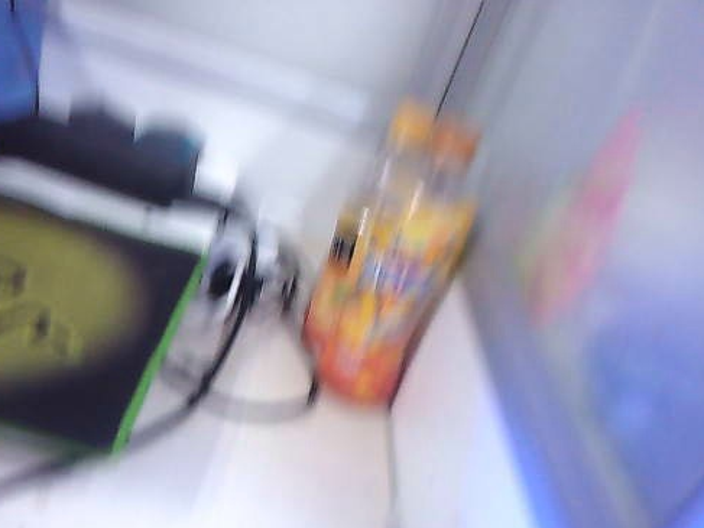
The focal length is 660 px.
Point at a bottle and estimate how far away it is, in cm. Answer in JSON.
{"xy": [386, 188], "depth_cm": 44.9}
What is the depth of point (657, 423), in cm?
23.5
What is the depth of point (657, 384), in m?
0.243
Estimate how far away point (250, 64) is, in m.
0.679
